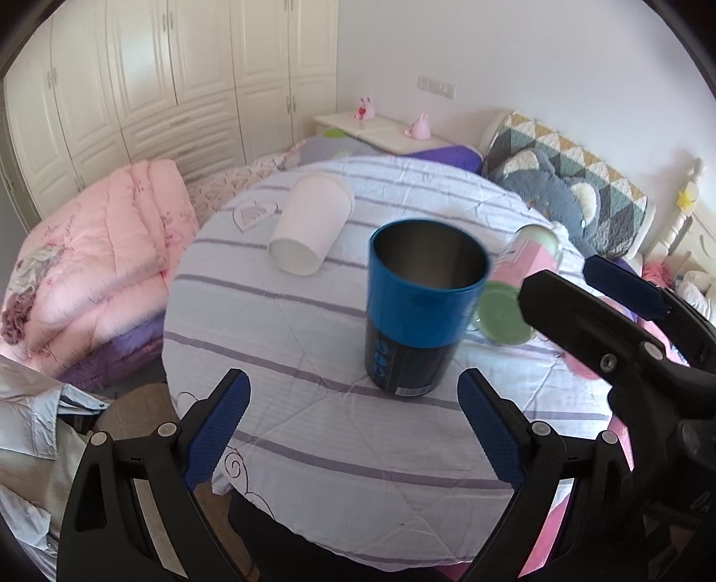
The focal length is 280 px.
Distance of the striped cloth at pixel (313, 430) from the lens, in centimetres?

Approximately 17.5 cm.

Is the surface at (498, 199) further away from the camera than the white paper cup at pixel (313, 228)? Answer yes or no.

Yes

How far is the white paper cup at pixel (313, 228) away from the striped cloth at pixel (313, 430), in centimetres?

My estimate is 17.1 cm.

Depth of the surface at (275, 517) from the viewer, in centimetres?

I'd estimate 13.6 cm.

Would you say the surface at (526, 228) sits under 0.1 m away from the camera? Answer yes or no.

No

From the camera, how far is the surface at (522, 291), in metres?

Its depth is about 0.077 m.

